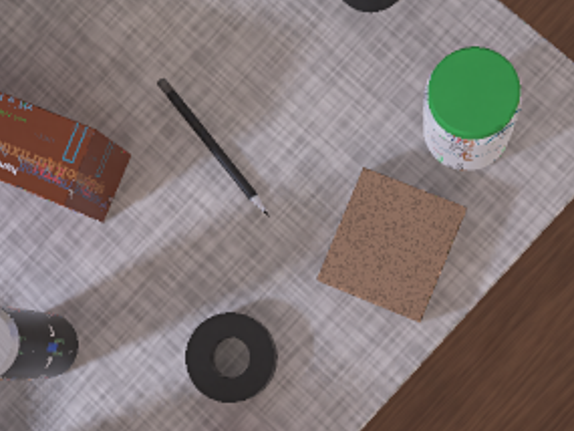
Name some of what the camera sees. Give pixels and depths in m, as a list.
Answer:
- pen [210, 144]: 0.846 m

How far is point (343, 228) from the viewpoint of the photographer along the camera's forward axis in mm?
807

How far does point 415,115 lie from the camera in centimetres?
83.6

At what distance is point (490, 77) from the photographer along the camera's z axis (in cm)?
71.1

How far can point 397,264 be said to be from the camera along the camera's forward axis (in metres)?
0.798

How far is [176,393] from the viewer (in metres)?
0.829

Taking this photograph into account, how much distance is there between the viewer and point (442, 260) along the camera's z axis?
79.4cm

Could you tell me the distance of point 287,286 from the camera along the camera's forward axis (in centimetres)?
83.0
